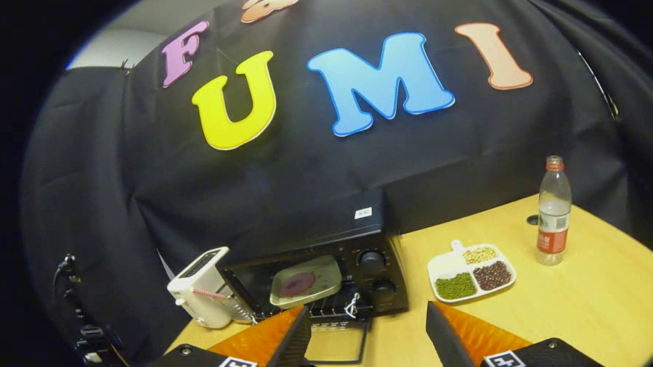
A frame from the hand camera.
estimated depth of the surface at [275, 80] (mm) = 564
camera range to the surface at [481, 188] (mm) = 503
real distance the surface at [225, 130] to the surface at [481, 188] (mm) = 725
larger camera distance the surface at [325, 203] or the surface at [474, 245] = surface at [325, 203]
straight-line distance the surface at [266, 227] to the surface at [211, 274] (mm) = 200
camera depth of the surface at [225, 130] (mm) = 614
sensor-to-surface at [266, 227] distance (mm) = 546
